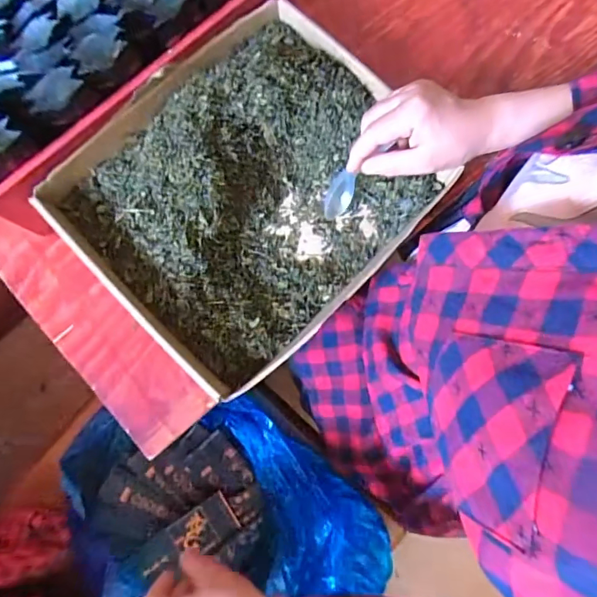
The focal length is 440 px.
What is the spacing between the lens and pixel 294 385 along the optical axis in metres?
0.594

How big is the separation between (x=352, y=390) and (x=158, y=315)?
230 millimetres

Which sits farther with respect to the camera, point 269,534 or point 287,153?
point 269,534

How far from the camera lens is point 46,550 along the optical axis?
0.511m

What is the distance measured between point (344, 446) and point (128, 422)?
0.237m

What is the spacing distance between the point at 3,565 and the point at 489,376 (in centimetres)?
52.5

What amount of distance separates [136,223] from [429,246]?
0.288 metres

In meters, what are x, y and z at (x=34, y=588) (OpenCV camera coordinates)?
(-0.281, 0.309, 0.498)

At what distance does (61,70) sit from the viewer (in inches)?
14.90

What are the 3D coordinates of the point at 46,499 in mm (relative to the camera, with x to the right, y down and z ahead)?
(-322, 256, 590)

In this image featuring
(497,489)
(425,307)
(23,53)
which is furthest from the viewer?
(23,53)

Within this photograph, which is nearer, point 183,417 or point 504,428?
point 504,428

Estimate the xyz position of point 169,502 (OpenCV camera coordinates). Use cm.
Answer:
(-15.4, 24.3, 54.4)

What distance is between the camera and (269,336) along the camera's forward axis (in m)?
0.434

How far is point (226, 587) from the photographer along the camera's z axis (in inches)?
14.47

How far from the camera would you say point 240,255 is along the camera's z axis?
0.471 m

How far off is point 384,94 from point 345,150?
0.226 ft

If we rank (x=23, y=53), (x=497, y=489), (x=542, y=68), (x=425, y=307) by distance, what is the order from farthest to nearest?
(x=542, y=68) → (x=23, y=53) → (x=425, y=307) → (x=497, y=489)

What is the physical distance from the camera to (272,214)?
0.486 meters

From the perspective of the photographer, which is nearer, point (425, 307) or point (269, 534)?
point (425, 307)

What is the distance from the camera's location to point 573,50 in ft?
1.708

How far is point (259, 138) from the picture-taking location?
457mm

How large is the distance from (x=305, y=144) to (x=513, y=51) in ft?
0.990
